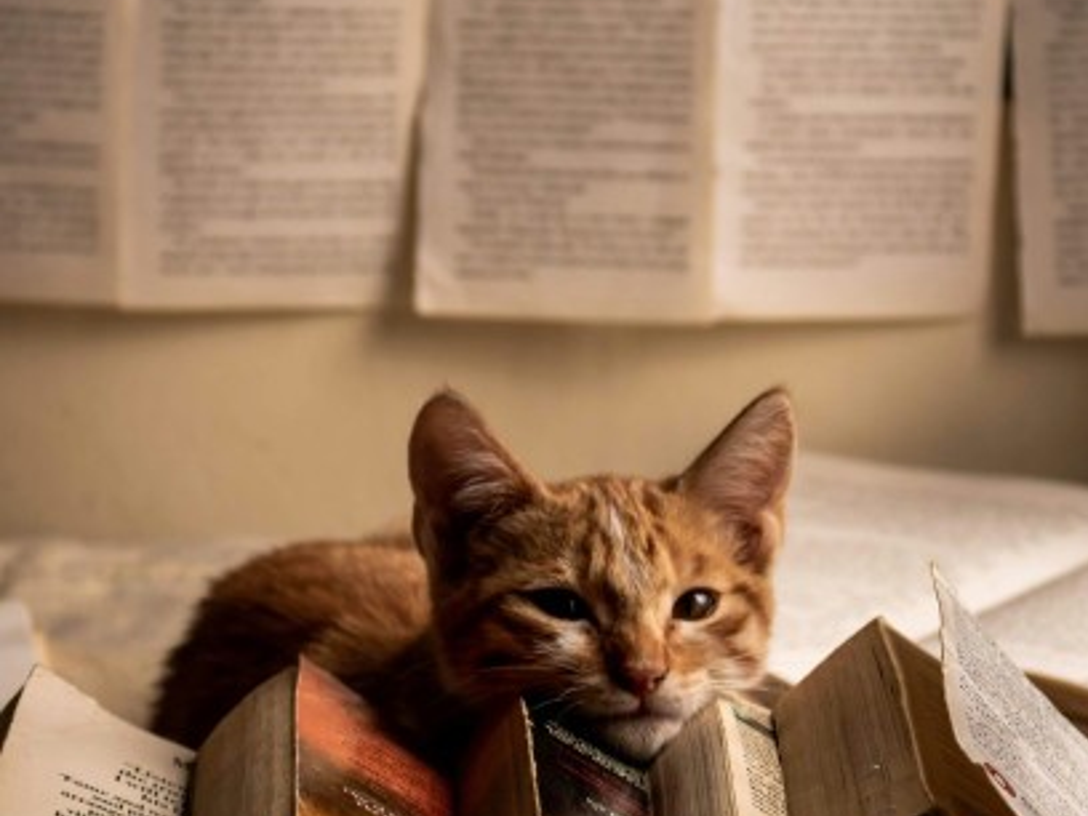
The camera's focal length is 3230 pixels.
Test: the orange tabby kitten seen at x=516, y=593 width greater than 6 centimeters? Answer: Yep.
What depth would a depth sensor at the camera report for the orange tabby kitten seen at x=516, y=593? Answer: Roughly 88 centimeters.
